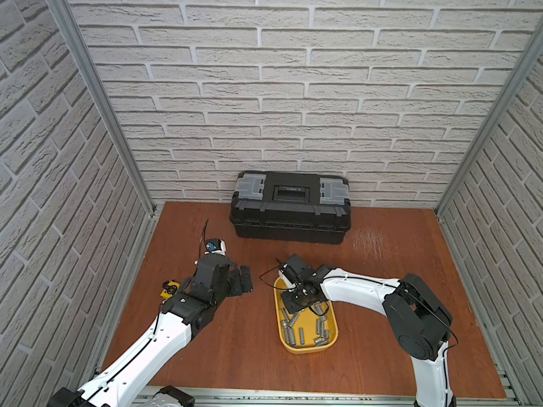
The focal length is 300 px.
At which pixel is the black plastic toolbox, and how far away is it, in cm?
(271, 206), 100.5 cm
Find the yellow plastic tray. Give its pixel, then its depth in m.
(302, 331), 0.905 m
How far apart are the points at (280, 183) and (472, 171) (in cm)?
68.5
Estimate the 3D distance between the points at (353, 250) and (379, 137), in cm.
40.0
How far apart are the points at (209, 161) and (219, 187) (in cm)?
12.1
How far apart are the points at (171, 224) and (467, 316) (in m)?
1.070
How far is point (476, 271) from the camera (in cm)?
105.3
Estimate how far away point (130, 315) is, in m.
0.947
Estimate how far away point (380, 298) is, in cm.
55.4
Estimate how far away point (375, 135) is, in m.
1.027
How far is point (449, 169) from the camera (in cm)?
112.9
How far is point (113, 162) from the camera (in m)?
1.009
